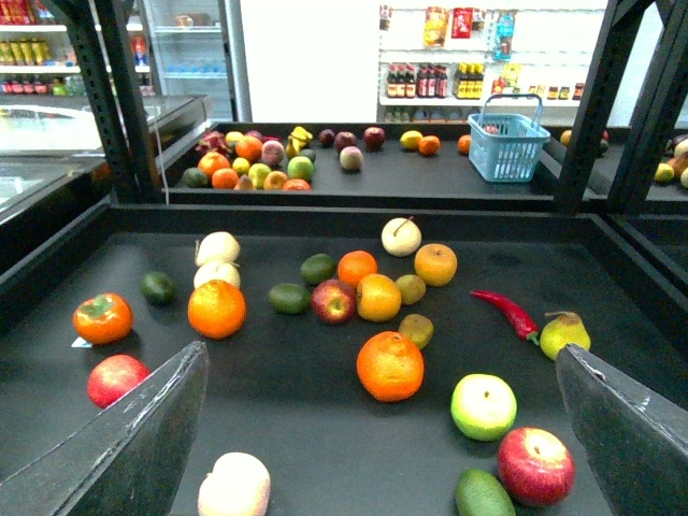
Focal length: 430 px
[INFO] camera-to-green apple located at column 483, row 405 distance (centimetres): 54.6
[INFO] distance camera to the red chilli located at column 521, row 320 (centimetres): 74.8
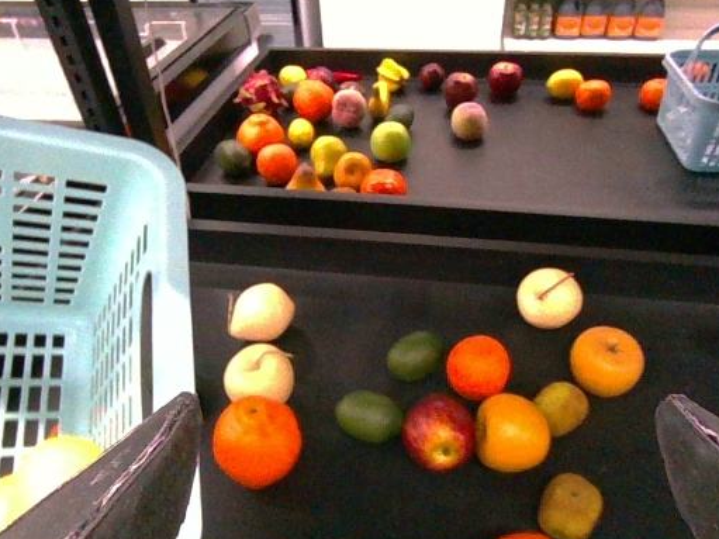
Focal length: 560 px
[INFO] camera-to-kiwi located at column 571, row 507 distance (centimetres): 54.8
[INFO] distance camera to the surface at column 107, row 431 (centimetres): 40.2
